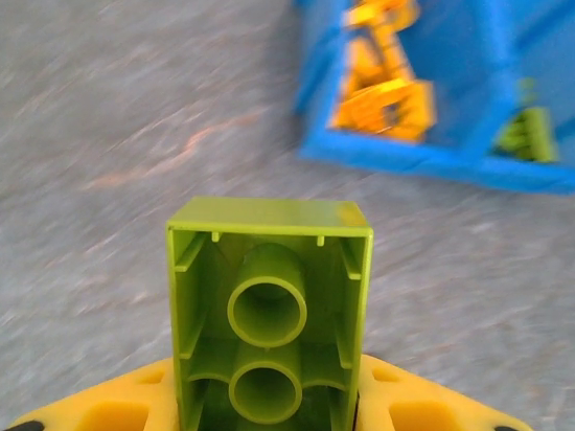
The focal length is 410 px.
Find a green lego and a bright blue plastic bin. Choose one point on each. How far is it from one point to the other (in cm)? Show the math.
Green lego: pixel (271, 273), depth ≈ 6.6 cm
Bright blue plastic bin: pixel (489, 31), depth ≈ 34.8 cm
Difference across the image ≈ 26.1 cm
Depth difference = 34.8 - 6.6 = 28.2 cm
Total distance = √(difference across the image² + depth difference²) = √(26.1² + 28.2²) = 38.4 cm
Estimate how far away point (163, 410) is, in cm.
6.8
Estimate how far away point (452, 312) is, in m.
0.39
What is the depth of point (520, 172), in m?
0.39
